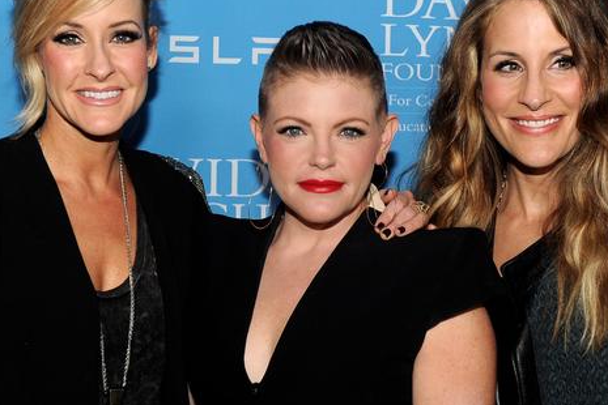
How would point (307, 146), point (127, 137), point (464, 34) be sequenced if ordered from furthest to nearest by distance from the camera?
point (127, 137), point (464, 34), point (307, 146)

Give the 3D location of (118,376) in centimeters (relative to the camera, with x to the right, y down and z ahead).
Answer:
(-41, 39, 232)

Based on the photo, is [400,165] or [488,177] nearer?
[488,177]

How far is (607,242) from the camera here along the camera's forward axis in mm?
2248

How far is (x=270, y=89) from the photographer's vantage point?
2.15 meters

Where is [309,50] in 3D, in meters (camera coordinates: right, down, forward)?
(0.01, -0.30, 2.11)

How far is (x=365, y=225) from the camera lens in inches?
85.2

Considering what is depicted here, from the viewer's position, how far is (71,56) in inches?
91.9

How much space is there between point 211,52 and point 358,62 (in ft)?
3.07

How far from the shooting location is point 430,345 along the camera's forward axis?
1993 millimetres

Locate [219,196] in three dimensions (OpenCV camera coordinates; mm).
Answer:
(-245, -17, 3036)

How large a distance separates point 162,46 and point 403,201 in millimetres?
1040

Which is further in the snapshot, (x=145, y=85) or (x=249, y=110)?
(x=249, y=110)

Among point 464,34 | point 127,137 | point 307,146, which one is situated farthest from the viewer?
point 127,137

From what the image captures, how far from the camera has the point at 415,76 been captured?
9.88ft

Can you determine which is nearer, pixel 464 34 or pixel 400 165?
pixel 464 34

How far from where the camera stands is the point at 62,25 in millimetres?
2321

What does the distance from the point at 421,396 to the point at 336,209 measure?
41 centimetres

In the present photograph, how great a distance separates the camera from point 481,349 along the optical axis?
199cm

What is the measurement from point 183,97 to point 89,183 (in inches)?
23.9

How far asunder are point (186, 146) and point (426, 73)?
718 mm

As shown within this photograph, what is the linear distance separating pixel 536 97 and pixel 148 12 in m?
0.92

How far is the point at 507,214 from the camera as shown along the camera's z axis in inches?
99.2
